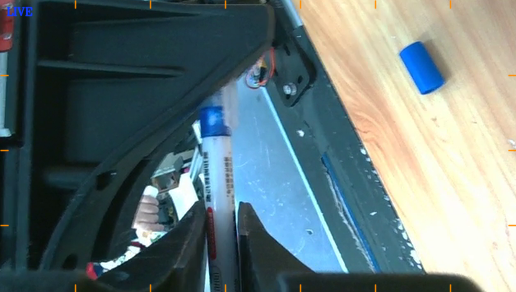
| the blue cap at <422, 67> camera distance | 224 millimeters |
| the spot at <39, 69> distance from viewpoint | 115 millimeters |
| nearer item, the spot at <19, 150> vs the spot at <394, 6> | the spot at <19, 150> |
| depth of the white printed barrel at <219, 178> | 128 millimeters |
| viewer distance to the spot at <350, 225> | 364 millimeters |
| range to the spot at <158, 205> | 1020 millimeters |
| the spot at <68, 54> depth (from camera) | 125 millimeters |
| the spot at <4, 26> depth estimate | 113 millimeters |
